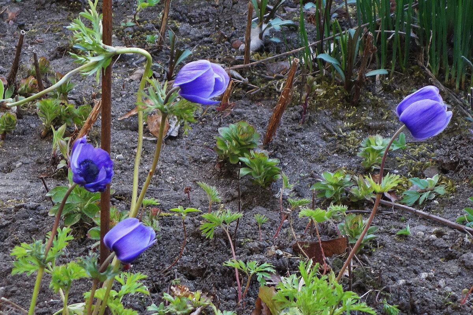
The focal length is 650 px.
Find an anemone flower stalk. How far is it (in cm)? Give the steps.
Position in the image: (420, 126)
Edge pixels: (336, 281), (436, 88)
Apparent span = √((436 - 336)² + (281 - 88)²) = 217 px
Real span ≈ 19.7 cm
Depth = focal length × real span / apparent span = 650 × 19.7 / 217 = 59.0 cm
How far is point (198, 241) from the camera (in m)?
0.811
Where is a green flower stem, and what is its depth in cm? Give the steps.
Position in the image: (140, 118)
Edge pixels: (135, 215), (140, 49)
Apparent span = √((140 - 135)² + (215 - 49)²) = 166 px
Real span ≈ 14.7 cm
Depth = focal length × real span / apparent span = 650 × 14.7 / 166 = 57.6 cm
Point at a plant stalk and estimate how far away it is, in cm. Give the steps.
Position in the image: (374, 206)
Edge pixels: (339, 280), (403, 125)
Apparent span = √((403 - 339)² + (280 - 125)²) = 168 px
Real span ≈ 15.7 cm
Depth = focal length × real span / apparent span = 650 × 15.7 / 168 = 60.7 cm
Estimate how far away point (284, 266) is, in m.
0.754
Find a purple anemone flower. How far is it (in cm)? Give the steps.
Position in the image: (90, 166)
Edge pixels: (76, 139), (103, 190)
Apparent span = √((103 - 76)² + (190 - 139)²) = 58 px
Real span ≈ 4.7 cm
Depth = focal length × real span / apparent span = 650 × 4.7 / 58 = 52.7 cm
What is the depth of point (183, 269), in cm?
76.9
